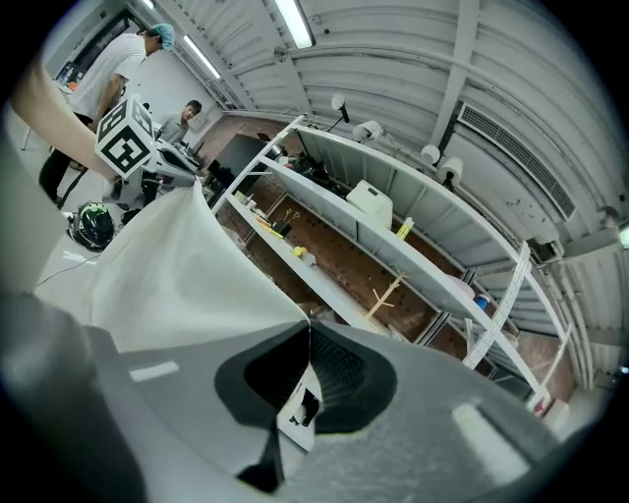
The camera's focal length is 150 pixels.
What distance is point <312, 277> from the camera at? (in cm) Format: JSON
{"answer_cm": 73.4}
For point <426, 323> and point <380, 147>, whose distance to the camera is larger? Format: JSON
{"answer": "point <380, 147>"}
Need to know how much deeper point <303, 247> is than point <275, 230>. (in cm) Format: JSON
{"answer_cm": 41.7}
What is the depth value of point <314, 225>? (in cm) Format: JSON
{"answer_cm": 151.2}
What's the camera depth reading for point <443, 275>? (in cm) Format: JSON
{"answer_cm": 54.4}
